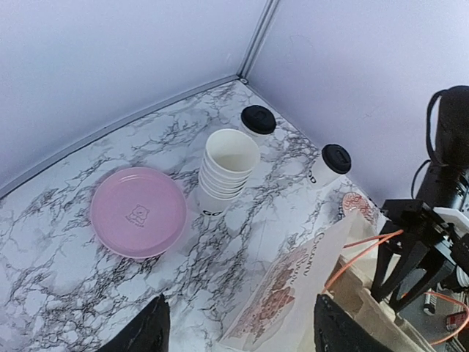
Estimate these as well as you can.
<question>Comparing the lid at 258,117 with the pink plate at 139,208, which is smaller in real life?</question>
<answer>The lid</answer>
<question>Across the image, toward the lid, which way does the pink plate at 139,208 need to go? Left or right?</question>
<answer>Right</answer>
<question>Compared with the pink plate at 139,208, is the white paper bag at 274,322 further right or left in the photo?</question>
<answer>Right</answer>
<question>Tell me whether the white paper bag at 274,322 needs to go down or up in the image to reach the lid.</question>
<answer>Up</answer>
<question>Relative to the camera, is the pink plate at 139,208 closer or farther than the white paper bag at 274,322?</question>
<answer>Farther</answer>
<question>In this photo, which way must the pink plate at 139,208 travel vertically to reach the white paper bag at 274,322: up or down?</question>
<answer>Down</answer>
<question>would the lid travel farther from the camera or closer to it on its way to the white paper bag at 274,322?</question>
<answer>Closer</answer>
